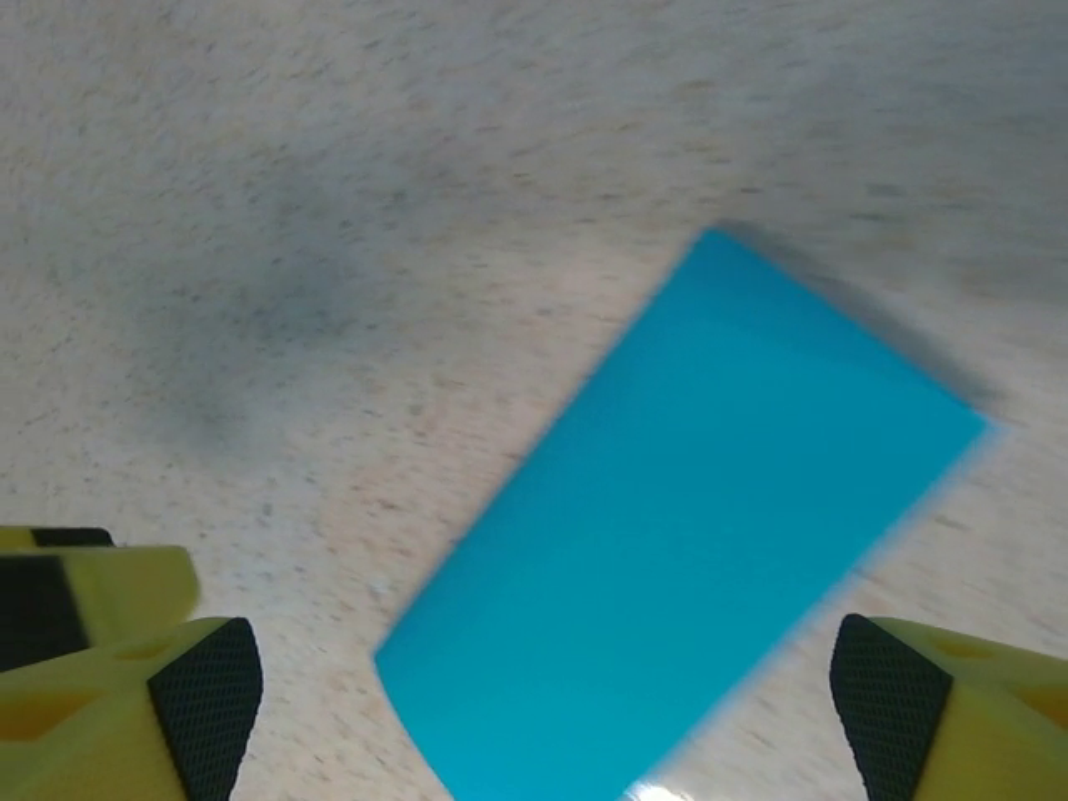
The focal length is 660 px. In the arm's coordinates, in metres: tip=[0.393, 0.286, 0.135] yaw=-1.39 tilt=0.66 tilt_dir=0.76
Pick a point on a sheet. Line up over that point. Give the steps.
Sheet: pixel (685, 551)
Spot straight below the gripper: (696, 545)
Error right in the picture ≈ -0.004 m
Error up in the picture ≈ -0.002 m
Picture right, in the arm's axes = (cos(yaw), sin(yaw)) = (cos(-1.39), sin(-1.39)) = (0.180, -0.984)
Picture up, in the arm's axes = (-sin(yaw), cos(yaw)) = (0.984, 0.180)
Move = error right × picture right + error up × picture up = -0.004 × (0.180, -0.984) + (-0.002) × (0.984, 0.180) = (-0.003, 0.004) m
Goal = tip + move = (0.393, 0.286) + (-0.003, 0.004) = (0.390, 0.290) m
Length of the move = √((-0.003)² + 0.004²) = 0.005 m
Lined up before the move (within 0.02 m)? 0.005 < 0.02, so yes
